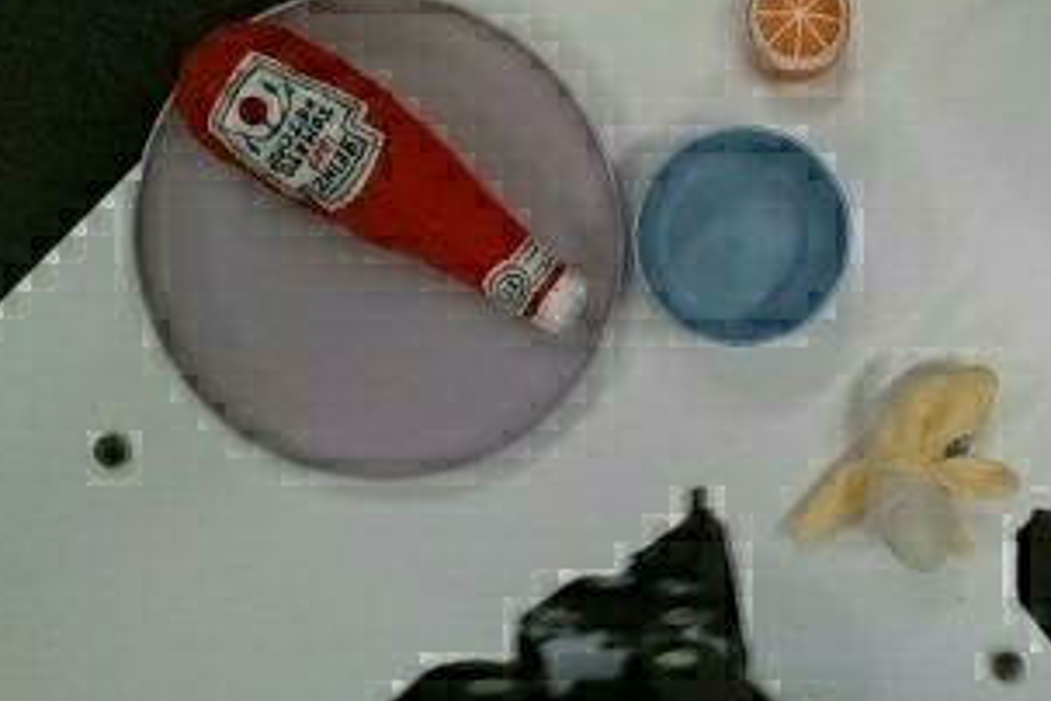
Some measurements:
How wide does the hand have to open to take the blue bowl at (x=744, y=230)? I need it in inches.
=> 4.2 in
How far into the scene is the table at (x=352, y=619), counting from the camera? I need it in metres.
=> 0.564 m
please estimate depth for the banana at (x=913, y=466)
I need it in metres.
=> 0.551 m
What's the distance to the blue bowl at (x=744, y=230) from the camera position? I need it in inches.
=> 21.7 in
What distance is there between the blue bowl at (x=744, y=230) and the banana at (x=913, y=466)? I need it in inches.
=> 5.9 in
